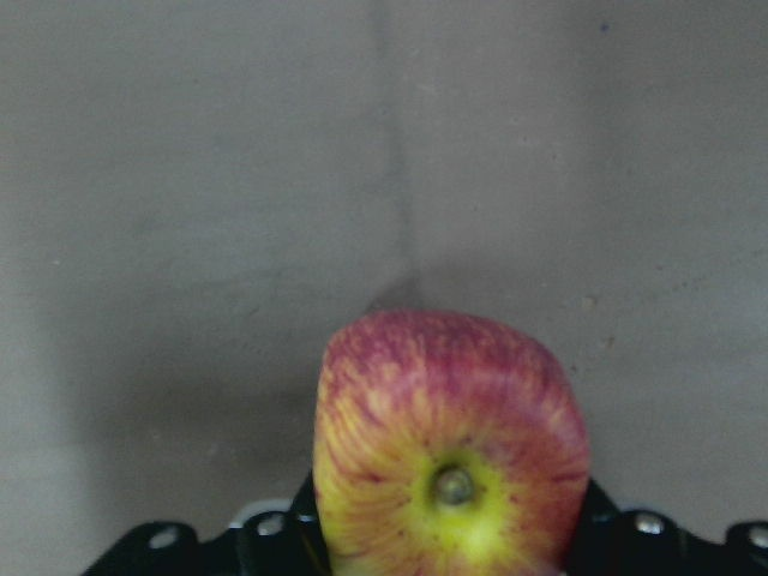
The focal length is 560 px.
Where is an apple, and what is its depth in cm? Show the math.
Location: (451, 455)
Edge pixels: (315, 442), (587, 442)
Size in the image = 587 - 315 = 272 px
True size ≈ 5.7 cm
Depth = focal length × true size / size in the image = 560 × 5.7 / 272 = 11.7 cm
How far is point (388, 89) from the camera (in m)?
0.16
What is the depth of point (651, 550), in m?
0.10
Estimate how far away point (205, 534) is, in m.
0.18
